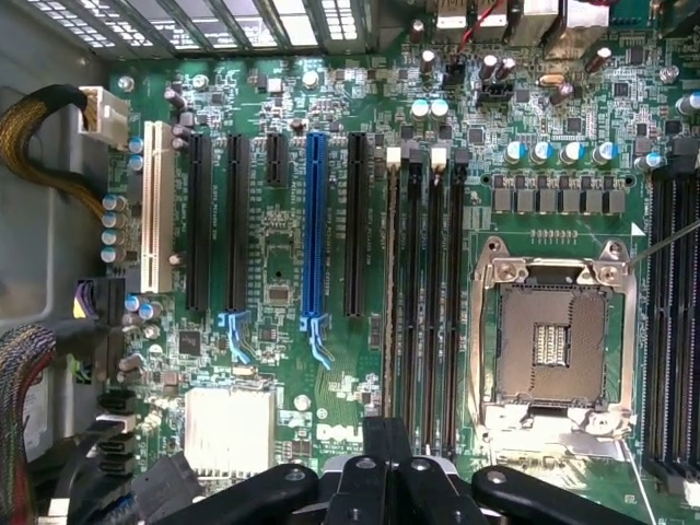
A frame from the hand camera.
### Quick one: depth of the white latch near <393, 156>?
198 mm

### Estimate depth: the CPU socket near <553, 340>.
208 mm

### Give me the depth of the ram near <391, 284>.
197 mm

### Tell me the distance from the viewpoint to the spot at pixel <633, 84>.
203 mm

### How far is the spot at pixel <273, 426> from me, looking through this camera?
224 mm

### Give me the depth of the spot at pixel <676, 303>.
200 mm

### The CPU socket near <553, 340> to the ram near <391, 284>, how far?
86 mm

